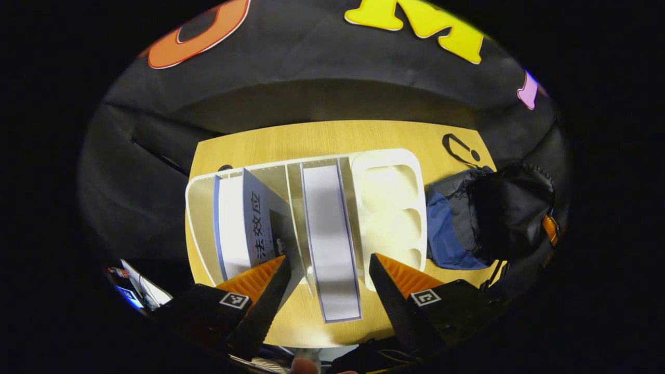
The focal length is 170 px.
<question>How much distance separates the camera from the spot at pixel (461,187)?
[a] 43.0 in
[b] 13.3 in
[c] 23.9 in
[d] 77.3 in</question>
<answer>[b]</answer>
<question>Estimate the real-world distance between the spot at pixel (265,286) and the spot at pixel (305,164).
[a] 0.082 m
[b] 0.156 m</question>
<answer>[b]</answer>
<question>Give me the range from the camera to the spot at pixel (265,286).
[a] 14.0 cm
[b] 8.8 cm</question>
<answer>[b]</answer>
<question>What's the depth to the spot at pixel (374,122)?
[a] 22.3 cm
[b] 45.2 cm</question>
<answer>[b]</answer>
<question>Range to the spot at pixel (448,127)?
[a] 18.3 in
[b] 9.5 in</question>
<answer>[a]</answer>
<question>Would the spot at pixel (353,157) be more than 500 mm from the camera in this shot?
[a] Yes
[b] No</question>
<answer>[b]</answer>
